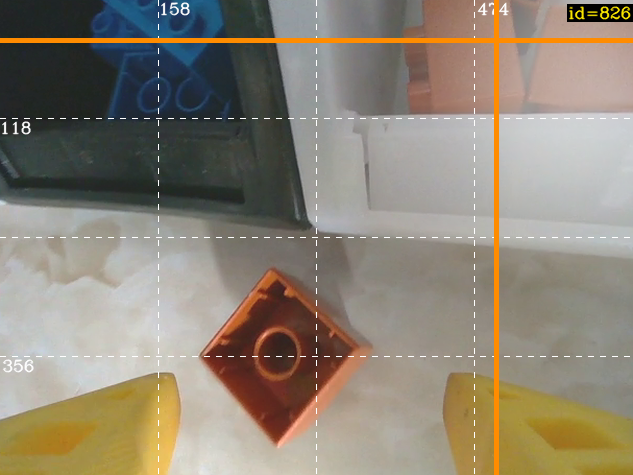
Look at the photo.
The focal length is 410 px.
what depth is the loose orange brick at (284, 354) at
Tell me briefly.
The depth of the loose orange brick at (284, 354) is 11.1 cm.

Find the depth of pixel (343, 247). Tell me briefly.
The estimated depth of pixel (343, 247) from the camera is 12.9 cm.

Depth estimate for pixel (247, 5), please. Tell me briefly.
The z-distance from the camera to pixel (247, 5) is 7.3 cm.

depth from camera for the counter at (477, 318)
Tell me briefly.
In this image, the depth of the counter at (477, 318) is roughly 11.2 cm.

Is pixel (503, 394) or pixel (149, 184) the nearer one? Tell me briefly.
Of pixel (503, 394) and pixel (149, 184), nearest the camera position is pixel (503, 394).

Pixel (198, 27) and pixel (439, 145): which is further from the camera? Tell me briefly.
Of the pair pixel (198, 27) and pixel (439, 145), the one farther out is pixel (198, 27).

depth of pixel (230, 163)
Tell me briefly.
From where the picture was taken, pixel (230, 163) is about 9.9 cm away.

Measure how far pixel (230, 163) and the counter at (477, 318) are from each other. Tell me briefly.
The straight-line distance between pixel (230, 163) and the counter at (477, 318) is 7.7 cm.

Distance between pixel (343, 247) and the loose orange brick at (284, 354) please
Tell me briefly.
Pixel (343, 247) and the loose orange brick at (284, 354) sit about 3.8 cm from each other.

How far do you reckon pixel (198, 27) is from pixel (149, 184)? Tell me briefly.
The straight-line distance between pixel (198, 27) and pixel (149, 184) is 4.4 cm.

